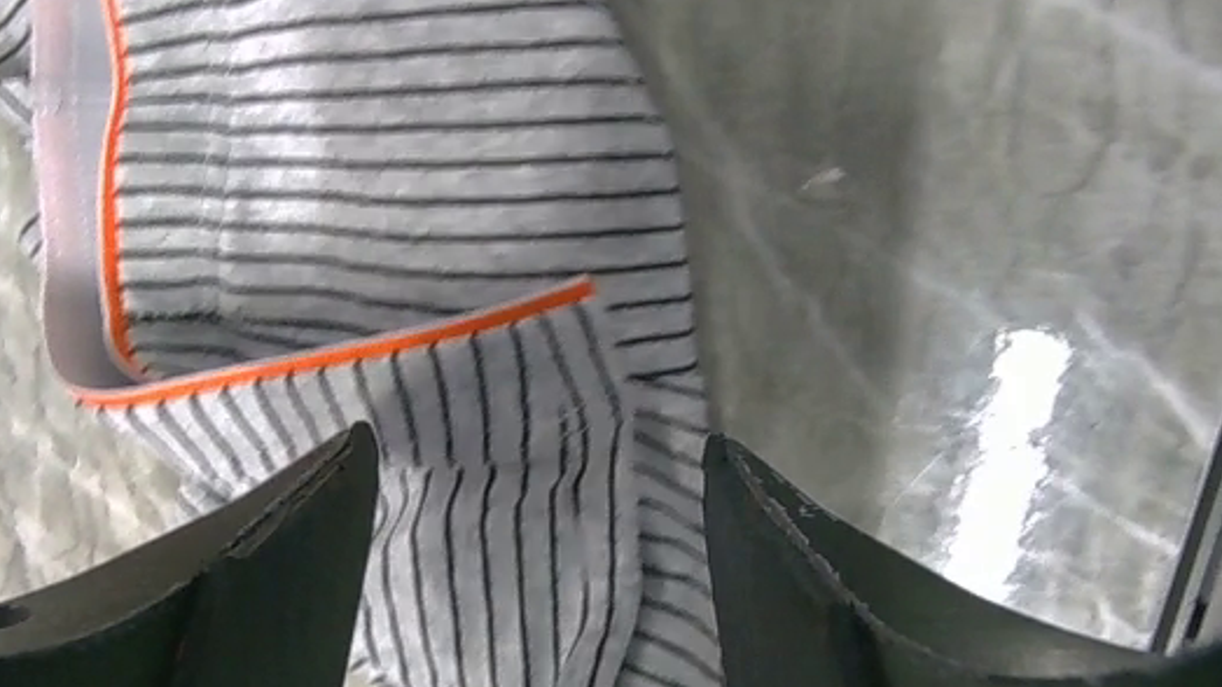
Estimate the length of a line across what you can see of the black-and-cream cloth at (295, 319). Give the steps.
True span ≈ 12.1 cm
Opposite edges: (85, 399), (674, 177)
Apparent span = sqrt((674 - 85)^2 + (399 - 177)^2) = 629 px
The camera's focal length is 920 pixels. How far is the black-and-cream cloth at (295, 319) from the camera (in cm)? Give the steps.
Distance from the camera = focal length * true span / apparent span = 920 * 12.1 / 629 = 17.7 cm
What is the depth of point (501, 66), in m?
0.162
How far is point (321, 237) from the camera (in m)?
0.178
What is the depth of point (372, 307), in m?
0.179
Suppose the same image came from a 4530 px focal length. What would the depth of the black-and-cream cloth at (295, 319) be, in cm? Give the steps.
Distance from the camera = focal length * true span / apparent span = 4530 * 12.1 / 629 = 87.1 cm
